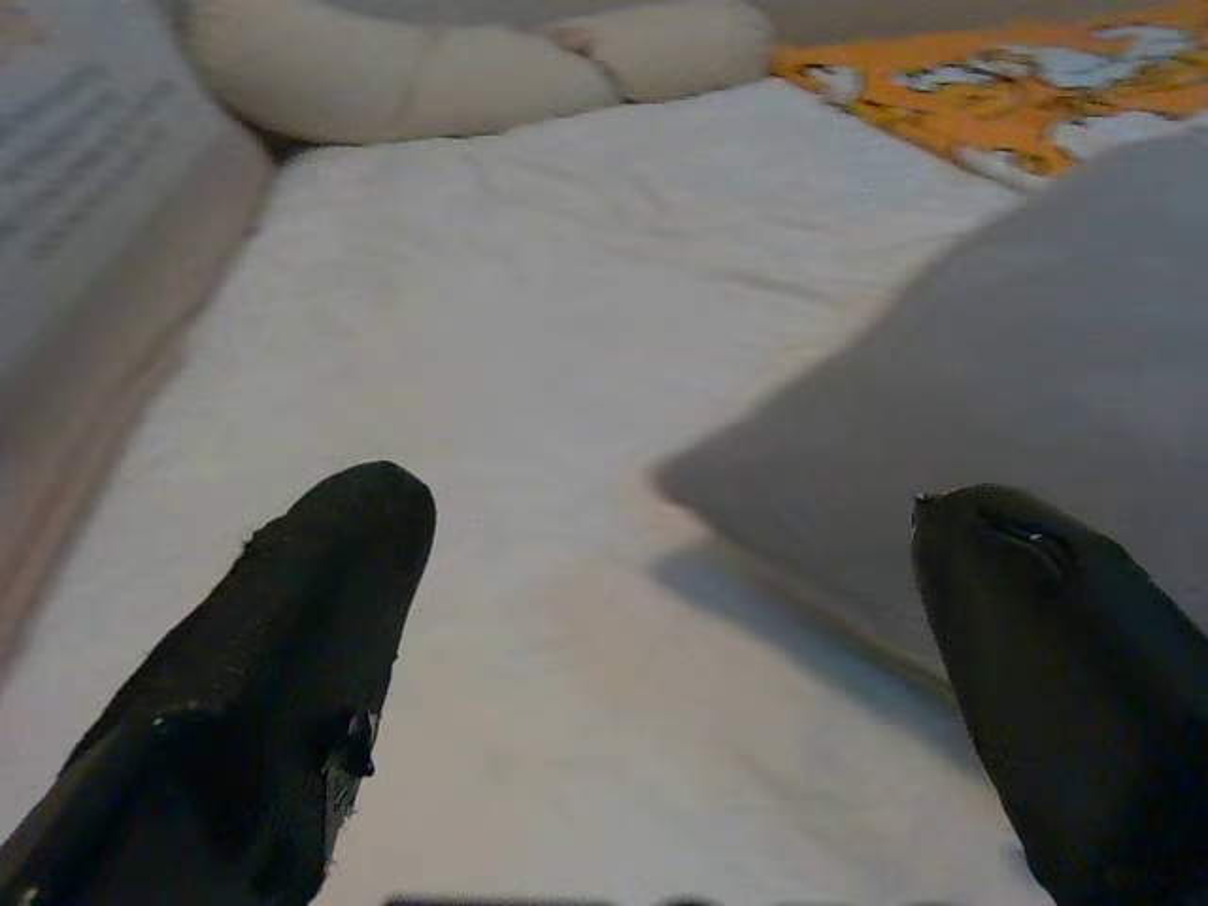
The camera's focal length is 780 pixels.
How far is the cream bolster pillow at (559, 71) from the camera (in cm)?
92.8
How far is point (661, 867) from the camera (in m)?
0.263
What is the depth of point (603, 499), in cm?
40.6
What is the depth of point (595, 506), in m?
0.403
